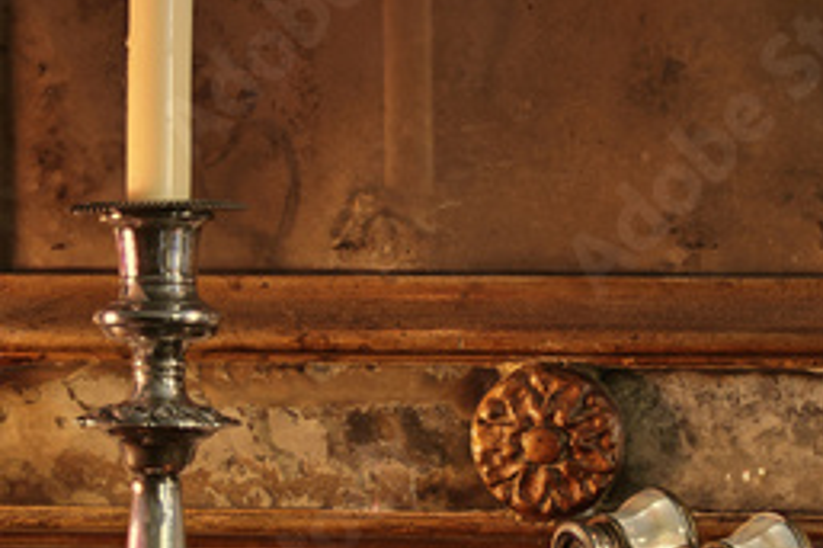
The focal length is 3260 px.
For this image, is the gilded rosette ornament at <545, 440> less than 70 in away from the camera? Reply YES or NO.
YES
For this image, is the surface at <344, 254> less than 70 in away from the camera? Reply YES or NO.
YES
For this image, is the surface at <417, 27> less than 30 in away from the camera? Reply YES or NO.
NO
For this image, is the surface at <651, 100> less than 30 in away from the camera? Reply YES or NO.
NO
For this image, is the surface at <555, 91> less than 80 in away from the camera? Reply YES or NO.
YES
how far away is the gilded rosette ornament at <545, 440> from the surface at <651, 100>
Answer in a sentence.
Going straight from the surface at <651, 100> to the gilded rosette ornament at <545, 440> covers 152 mm.
